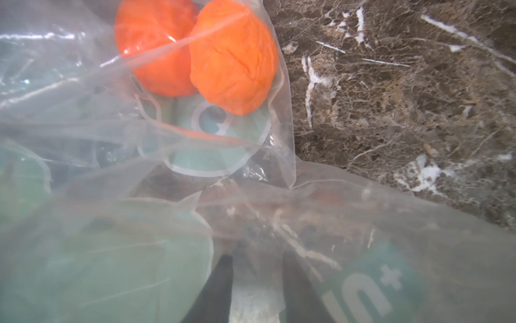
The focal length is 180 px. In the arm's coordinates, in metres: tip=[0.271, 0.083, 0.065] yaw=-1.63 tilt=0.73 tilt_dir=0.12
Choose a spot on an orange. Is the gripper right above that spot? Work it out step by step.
Orange: at (233, 55)
Spot straight below the gripper: (268, 245)
Gap right in the image ≈ -0.014 m
Gap up in the image ≈ 0.113 m
Image right, in the arm's axes = (cos(yaw), sin(yaw)) = (cos(-1.63), sin(-1.63)) = (-0.059, -0.998)
Image up, in the arm's axes = (-sin(yaw), cos(yaw)) = (0.998, -0.059)
Move = gap right × image right + gap up × image up = -0.014 × (-0.059, -0.998) + 0.113 × (0.998, -0.059) = (0.114, 0.007) m
Goal = tip + move = (0.271, 0.083) + (0.114, 0.007) = (0.385, 0.090) m
Distance to move = √(0.114² + 0.007²) = 0.114 m
Lined up (within 0.02 m)? 0.114 ≥ 0.02, so no
